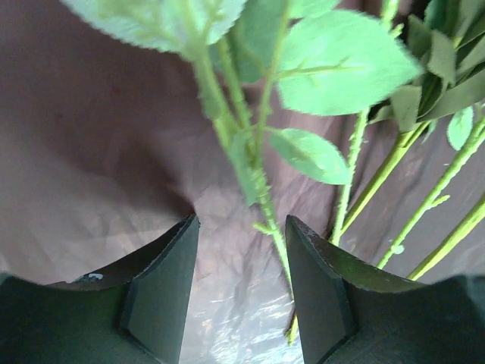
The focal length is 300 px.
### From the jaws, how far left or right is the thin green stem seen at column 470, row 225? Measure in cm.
11.5 cm to the right.

